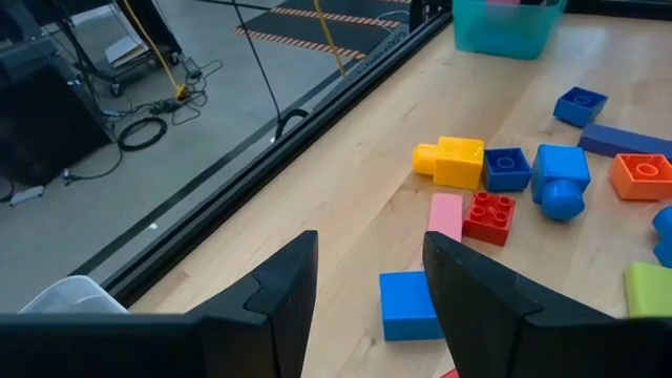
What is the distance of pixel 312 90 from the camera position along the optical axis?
212.7cm

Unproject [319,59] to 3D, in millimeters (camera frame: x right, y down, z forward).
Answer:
(-137, -950, 2423)

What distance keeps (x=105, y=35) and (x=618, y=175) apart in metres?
3.58

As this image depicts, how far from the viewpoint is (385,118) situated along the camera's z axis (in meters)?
0.39

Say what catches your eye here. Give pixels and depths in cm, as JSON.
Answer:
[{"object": "pink block", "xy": [444, 214], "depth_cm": 26.1}, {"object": "small red brick", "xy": [490, 214], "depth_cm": 25.3}, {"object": "yellow brick", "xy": [452, 159], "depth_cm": 28.1}, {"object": "blue square block", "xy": [407, 305], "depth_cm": 19.9}]

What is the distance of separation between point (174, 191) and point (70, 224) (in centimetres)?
48.9

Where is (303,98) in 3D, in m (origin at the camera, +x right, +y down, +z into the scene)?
(-0.213, -0.576, 2.078)

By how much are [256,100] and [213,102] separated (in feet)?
0.98

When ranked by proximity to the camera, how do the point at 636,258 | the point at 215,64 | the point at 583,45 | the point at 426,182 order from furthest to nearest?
the point at 215,64 > the point at 583,45 > the point at 426,182 > the point at 636,258

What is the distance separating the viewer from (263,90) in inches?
87.16

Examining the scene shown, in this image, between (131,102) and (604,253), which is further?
(131,102)

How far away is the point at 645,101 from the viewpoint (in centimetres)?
34.9

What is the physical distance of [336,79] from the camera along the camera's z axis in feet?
7.15

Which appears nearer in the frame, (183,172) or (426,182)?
(426,182)

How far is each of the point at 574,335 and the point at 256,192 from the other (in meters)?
0.30

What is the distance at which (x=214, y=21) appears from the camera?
3.32m

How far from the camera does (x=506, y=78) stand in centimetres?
41.3

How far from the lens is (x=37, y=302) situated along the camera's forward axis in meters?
0.19
